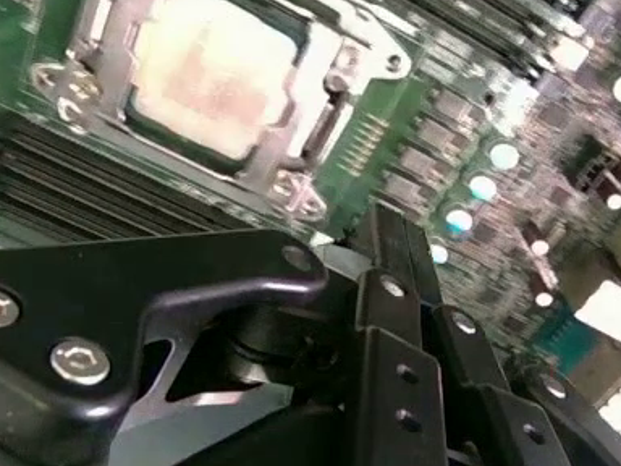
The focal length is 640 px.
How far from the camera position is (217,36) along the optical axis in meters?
0.193

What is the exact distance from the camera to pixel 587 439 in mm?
101

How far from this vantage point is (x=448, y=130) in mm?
204

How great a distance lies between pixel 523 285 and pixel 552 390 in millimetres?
127

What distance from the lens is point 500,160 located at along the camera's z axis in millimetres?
204

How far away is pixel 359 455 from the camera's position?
7.1 centimetres

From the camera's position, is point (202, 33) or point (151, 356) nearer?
point (151, 356)

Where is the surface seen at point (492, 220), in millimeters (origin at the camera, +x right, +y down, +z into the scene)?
(64, -4, 223)

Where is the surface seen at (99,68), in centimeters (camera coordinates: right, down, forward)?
(-6.4, -4.9, 20.1)

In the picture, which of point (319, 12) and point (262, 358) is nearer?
point (262, 358)

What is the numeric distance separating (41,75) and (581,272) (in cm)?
19.0

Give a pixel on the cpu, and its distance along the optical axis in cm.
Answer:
(215, 63), 19.6 cm

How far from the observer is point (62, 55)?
20.7 centimetres

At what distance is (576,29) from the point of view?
17.7 centimetres

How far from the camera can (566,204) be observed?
21.9 centimetres

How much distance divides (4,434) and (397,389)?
0.157 ft

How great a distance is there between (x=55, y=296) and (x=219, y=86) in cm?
13.1

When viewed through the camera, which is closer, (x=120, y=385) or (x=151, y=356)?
(x=120, y=385)
